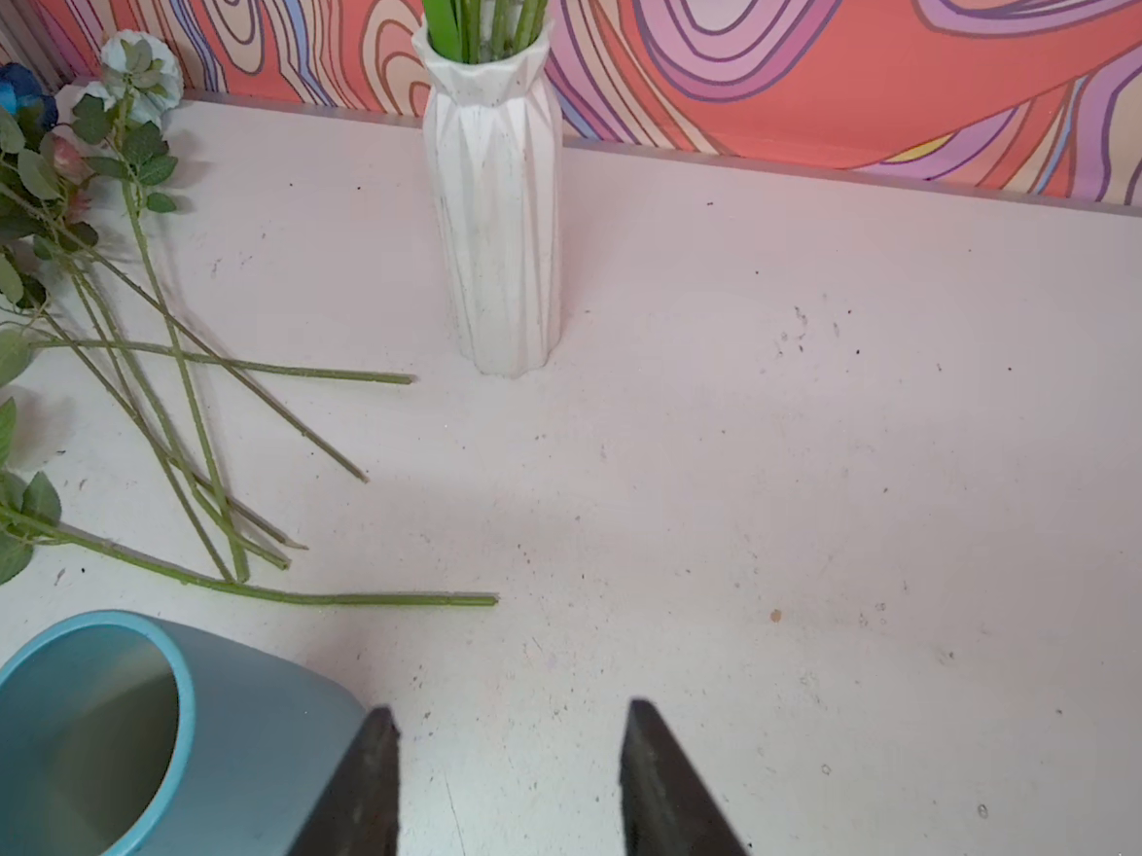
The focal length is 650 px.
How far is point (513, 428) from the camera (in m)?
0.486
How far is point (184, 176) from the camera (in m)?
0.659
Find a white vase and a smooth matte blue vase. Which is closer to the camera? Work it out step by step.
White vase: pixel (494, 118), depth ~ 34.4 cm
Smooth matte blue vase: pixel (119, 694), depth ~ 24.8 cm
Compare the depths: 24.8 < 34.4
Closer to the camera: smooth matte blue vase
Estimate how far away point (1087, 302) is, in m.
0.511
